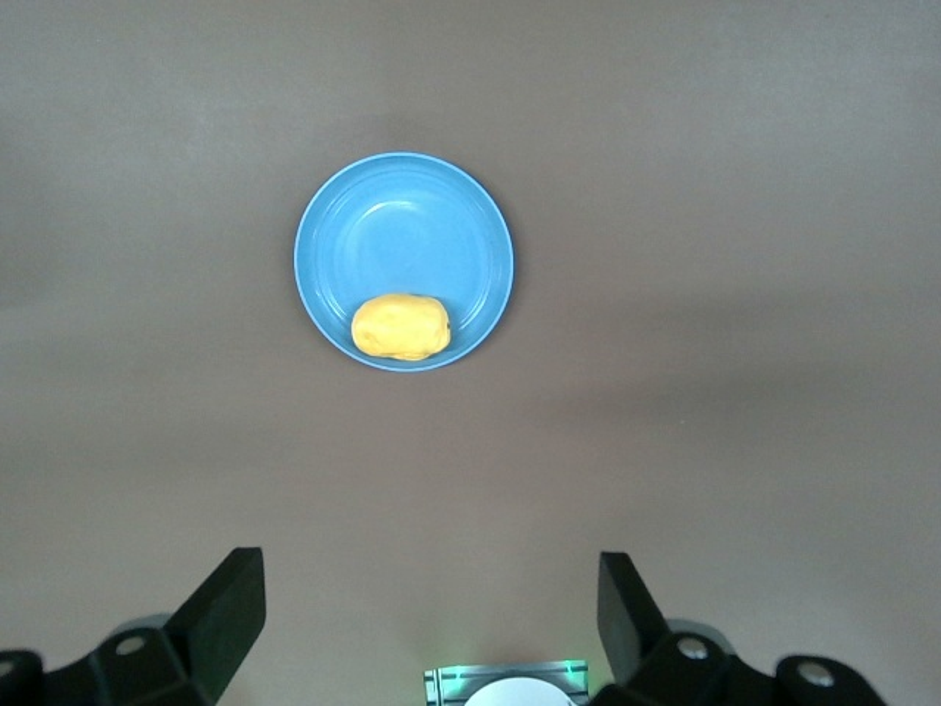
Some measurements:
In the wrist camera, up or down from the end effector centerline, how far is the plate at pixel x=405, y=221?
Answer:
14.0 centimetres up
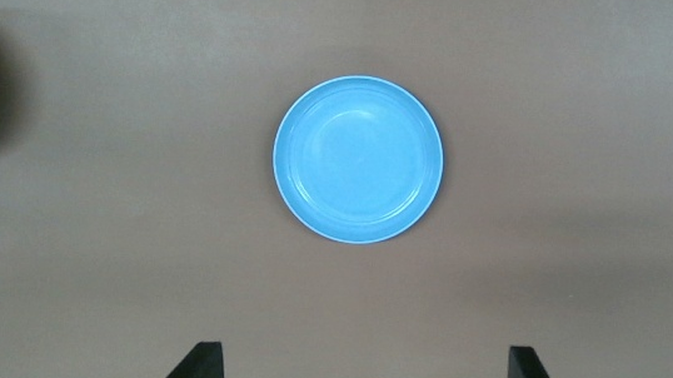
In the wrist camera, up or down from the end effector centerline, how far is the plate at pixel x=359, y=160?
Answer:
3.2 centimetres up
